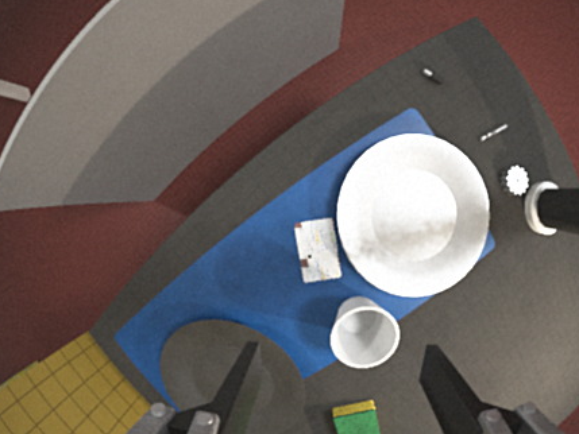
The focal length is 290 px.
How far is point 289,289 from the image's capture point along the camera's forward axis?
0.408m

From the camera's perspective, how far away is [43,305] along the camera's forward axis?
126.9 centimetres

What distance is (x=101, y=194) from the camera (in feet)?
2.532

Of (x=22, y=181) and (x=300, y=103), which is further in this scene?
(x=300, y=103)

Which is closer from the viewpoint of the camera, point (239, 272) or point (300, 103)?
point (239, 272)

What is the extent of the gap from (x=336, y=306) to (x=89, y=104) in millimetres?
612

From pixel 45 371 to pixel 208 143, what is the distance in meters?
0.934

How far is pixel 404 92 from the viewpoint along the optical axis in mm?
376

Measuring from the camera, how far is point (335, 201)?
1.294 ft

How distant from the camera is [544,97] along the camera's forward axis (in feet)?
3.009

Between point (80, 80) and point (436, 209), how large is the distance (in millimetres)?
650

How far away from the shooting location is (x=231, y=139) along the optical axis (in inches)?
42.83

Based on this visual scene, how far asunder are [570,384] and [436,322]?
0.488 metres

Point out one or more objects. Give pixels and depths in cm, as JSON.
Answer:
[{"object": "plate", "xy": [413, 214], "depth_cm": 37.9}, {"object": "gear", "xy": [513, 181], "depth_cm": 34.2}, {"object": "sponge", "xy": [358, 427], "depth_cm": 37.9}, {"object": "card", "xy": [317, 250], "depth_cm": 39.9}, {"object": "plug", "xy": [433, 77], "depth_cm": 35.7}, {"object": "cup", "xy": [363, 333], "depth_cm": 39.1}]

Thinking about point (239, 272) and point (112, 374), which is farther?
point (112, 374)

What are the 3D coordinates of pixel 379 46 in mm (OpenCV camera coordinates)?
(345, -721, 1005)

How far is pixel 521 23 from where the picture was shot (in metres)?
0.902

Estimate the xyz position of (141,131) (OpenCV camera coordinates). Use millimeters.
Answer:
(-405, -239, 689)
